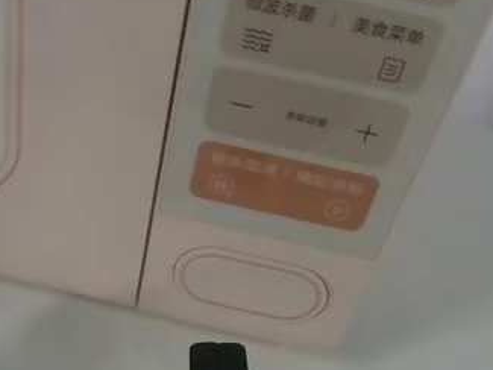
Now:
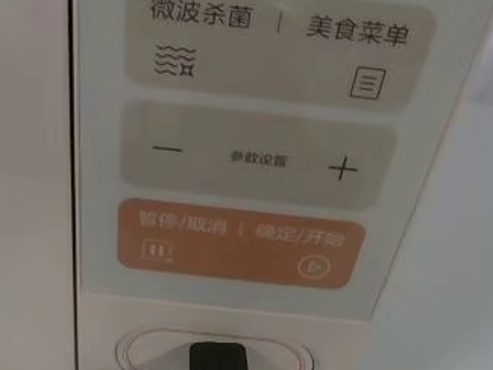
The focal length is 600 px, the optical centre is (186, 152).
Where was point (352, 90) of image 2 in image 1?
[380, 74]
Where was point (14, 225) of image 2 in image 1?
[116, 154]
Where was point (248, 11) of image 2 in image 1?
[312, 10]
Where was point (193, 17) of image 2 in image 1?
[274, 10]
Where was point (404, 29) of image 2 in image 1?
[420, 34]
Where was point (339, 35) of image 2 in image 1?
[374, 33]
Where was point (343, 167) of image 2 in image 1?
[367, 132]
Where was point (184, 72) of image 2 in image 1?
[262, 49]
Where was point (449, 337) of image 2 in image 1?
[440, 310]
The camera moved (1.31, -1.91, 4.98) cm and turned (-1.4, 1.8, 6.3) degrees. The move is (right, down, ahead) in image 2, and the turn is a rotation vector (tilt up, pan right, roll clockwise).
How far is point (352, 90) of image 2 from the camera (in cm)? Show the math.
Match in image 1: (380, 74)
Lens distortion: small
Without the rotation = (380, 74) rotated by (1.4, -1.8, -6.3) degrees = (350, 40)
Disparity in y = 40 − 90 = -50 px
Pixels from centre = 40 − 152 = -112 px
Depth = (focal length × move down − pixels from centre × move ahead) / disparity = (600 × (-1.91) − (-112) × 4.98) / (-50) = (-1146 − (-557.76)) / (-50) = -588.24 / (-50) = 11.8 cm
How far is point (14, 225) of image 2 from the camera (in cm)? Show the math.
Match in image 1: (116, 154)
Lens distortion: small
Without the rotation = (116, 154) rotated by (1.4, -1.8, -6.3) degrees = (97, 148)
Disparity in x = 97 − 14 = 83 px
Pixels from centre = 97 − 186 = -89 px
Depth = (focal length × move right − pixels from centre × move ahead) / disparity = (600 × 1.31 − (-89) × 4.98) / 83 = (786 − (-443.22)) / 83 = 1229.22 / 83 = 14.8 cm
